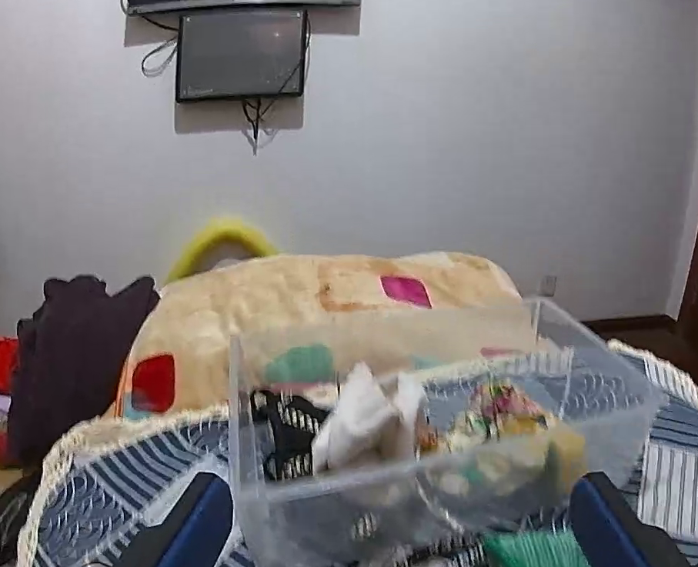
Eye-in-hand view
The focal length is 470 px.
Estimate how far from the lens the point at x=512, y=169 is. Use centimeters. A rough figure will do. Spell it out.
one hundred sixty-eight centimetres

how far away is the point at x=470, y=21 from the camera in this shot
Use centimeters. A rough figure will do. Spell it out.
one hundred forty-five centimetres

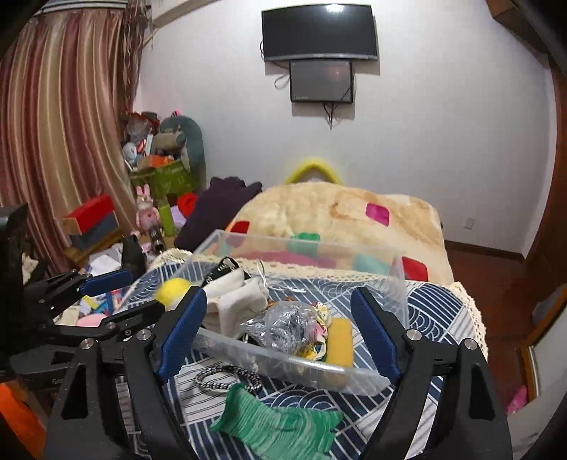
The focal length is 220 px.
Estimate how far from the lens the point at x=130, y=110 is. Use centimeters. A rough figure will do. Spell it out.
one hundred forty-five centimetres

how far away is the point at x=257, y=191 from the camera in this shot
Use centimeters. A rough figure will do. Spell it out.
eighty-six centimetres

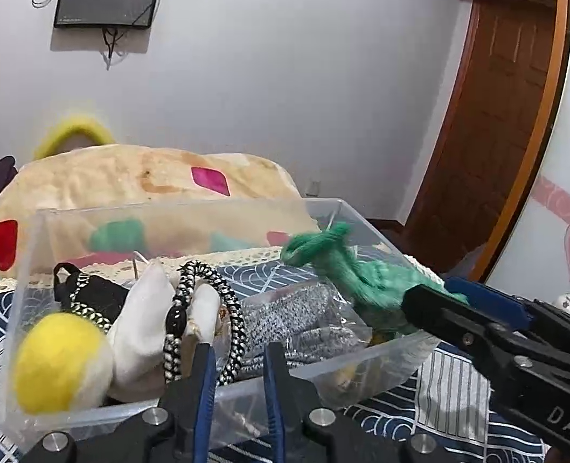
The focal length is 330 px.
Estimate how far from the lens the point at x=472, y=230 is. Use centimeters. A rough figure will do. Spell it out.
one hundred eighty-six centimetres

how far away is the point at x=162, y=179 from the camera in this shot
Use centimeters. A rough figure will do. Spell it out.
sixty-four centimetres

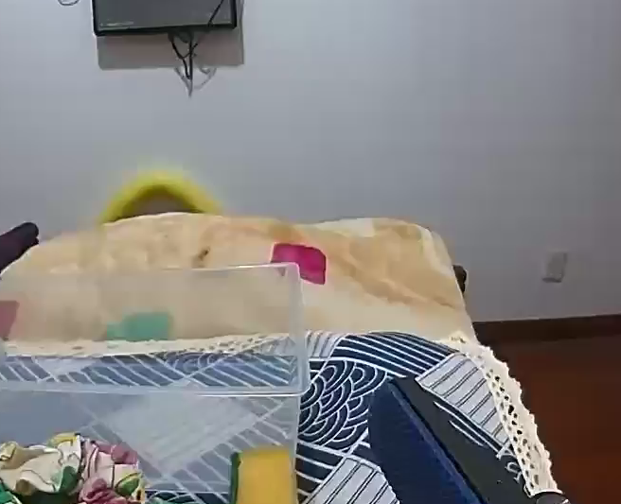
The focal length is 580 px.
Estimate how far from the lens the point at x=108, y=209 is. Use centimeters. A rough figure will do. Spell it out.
one hundred sixty-three centimetres

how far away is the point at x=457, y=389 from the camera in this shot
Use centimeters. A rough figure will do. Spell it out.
thirty-seven centimetres

